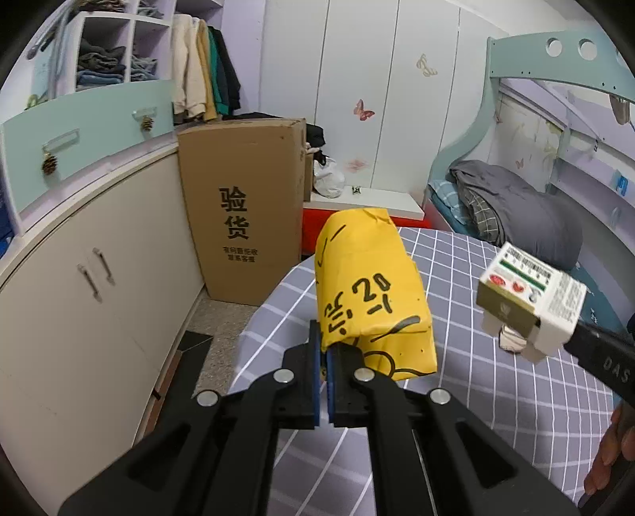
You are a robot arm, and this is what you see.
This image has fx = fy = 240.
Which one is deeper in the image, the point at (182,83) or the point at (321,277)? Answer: point at (182,83)
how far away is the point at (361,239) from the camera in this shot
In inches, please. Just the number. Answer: 4.8
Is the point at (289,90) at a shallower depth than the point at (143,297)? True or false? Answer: false
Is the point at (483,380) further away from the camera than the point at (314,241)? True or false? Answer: false
